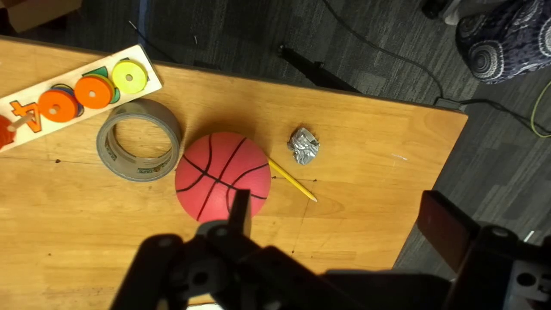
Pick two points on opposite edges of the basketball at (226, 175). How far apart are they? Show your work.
True size ≈ 11.5 cm
Edges: (175, 182), (270, 170)
Size in the image = sqrt((270 - 175)^2 + (182 - 170)^2) = 96 px
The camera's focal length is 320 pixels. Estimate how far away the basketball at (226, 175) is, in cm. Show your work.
Depth = focal length * true size / size in the image = 320 * 11.5 / 96 = 38.3 cm
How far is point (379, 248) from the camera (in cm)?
62.2
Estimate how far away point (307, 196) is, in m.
0.523
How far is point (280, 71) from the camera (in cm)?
133.8
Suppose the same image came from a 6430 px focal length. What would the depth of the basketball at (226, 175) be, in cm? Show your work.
Depth = focal length * true size / size in the image = 6430 * 11.5 / 96 = 770.3 cm
